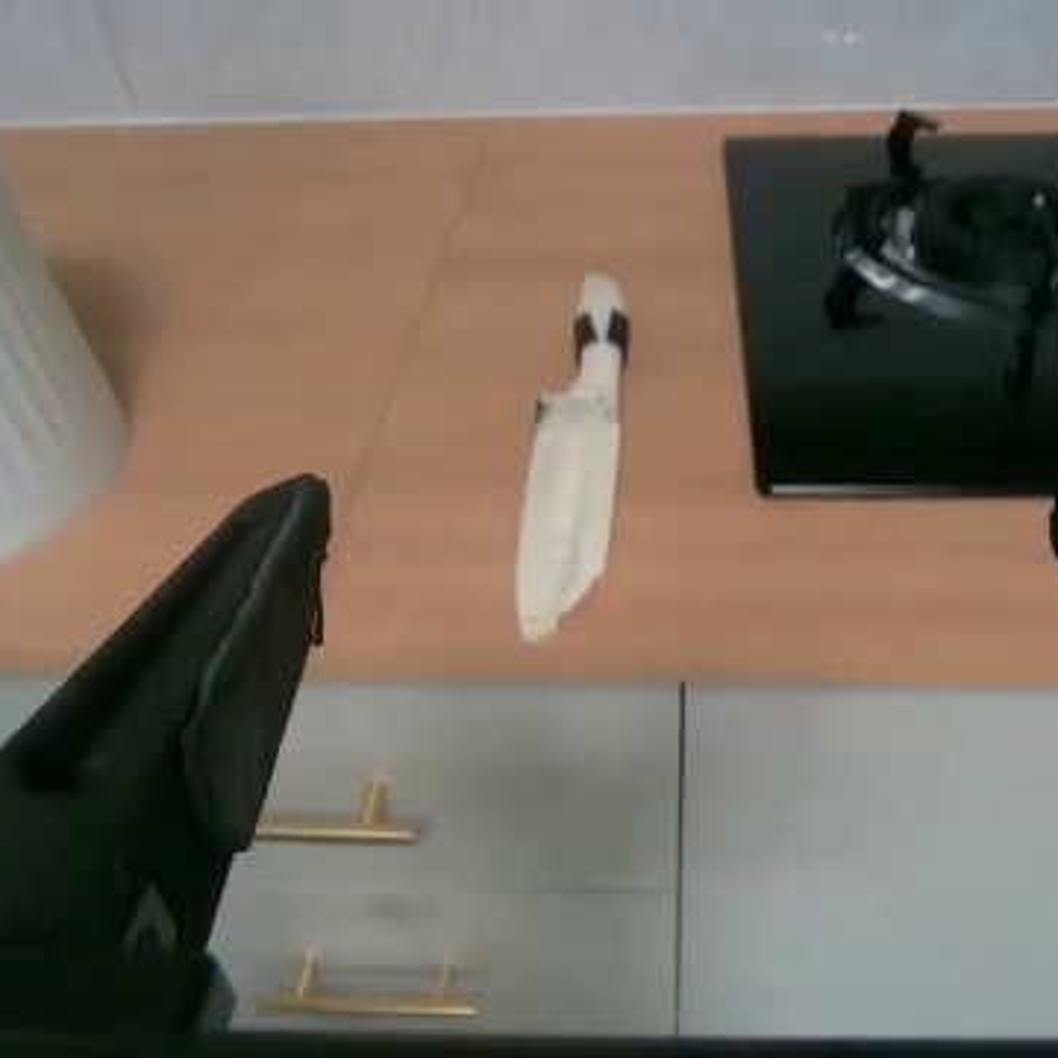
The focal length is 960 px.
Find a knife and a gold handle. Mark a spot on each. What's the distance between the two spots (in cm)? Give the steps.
Knife: pixel (577, 415), depth ≈ 49.8 cm
Gold handle: pixel (374, 827), depth ≈ 51.9 cm
Difference across the image ≈ 24.6 cm
Depth difference = 51.9 - 49.8 = 2.1 cm
Total distance = sqrt(difference across the image^2 + depth difference^2) = sqrt(24.6^2 + 2.1^2) = 24.7 cm
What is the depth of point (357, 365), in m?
0.554
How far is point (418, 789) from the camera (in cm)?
50.9
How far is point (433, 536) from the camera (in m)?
0.456
